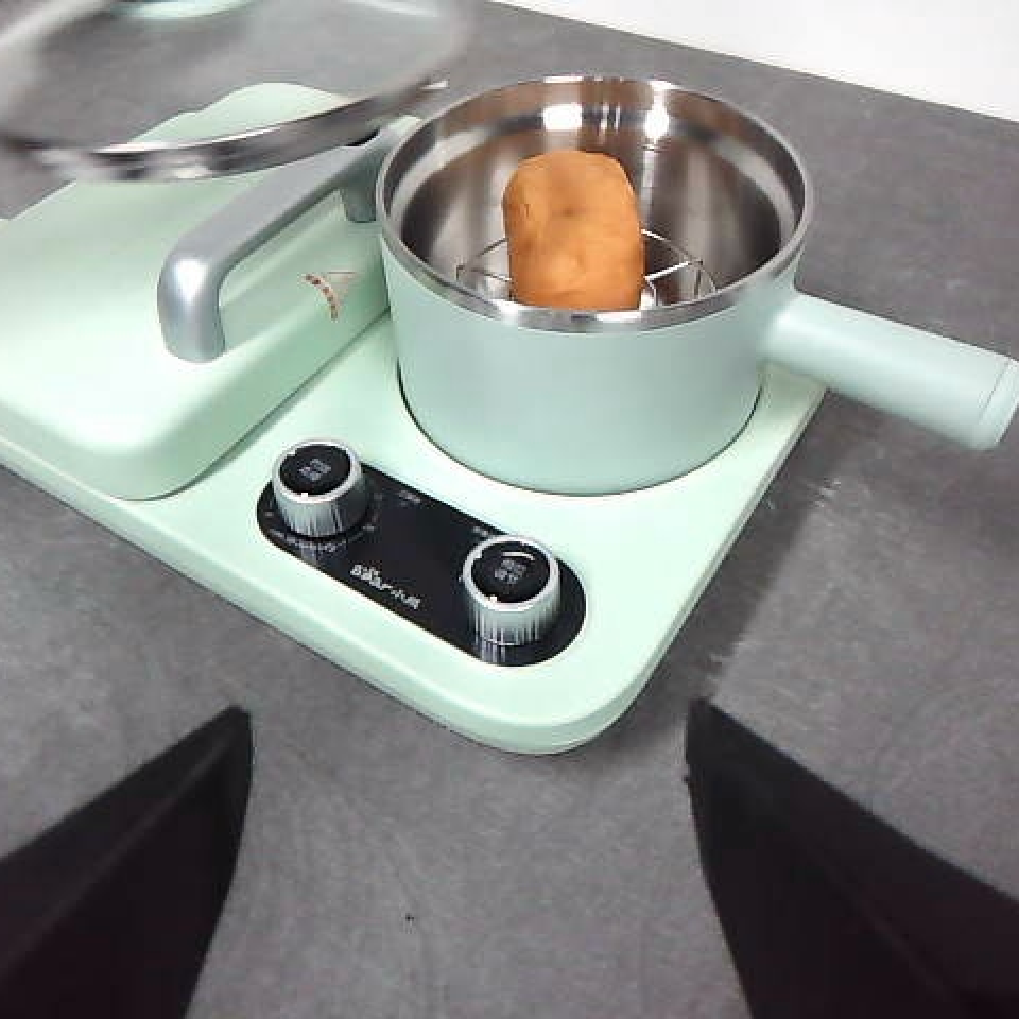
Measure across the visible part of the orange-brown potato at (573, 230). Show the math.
Actual size: about 5.1 cm
Edges: (506, 230), (642, 230)
Apparent size = 642 - 506 = 136 px
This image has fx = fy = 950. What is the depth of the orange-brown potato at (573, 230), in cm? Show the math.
Distance from the camera = focal length * actual size / apparent size = 950 * 5.1 / 136 = 35.6 cm
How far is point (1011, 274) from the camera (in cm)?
53.2
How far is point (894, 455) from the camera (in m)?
0.448
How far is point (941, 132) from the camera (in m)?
0.632
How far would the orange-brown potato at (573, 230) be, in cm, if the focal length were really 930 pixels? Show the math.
Distance from the camera = focal length * actual size / apparent size = 930 * 5.1 / 136 = 34.9 cm
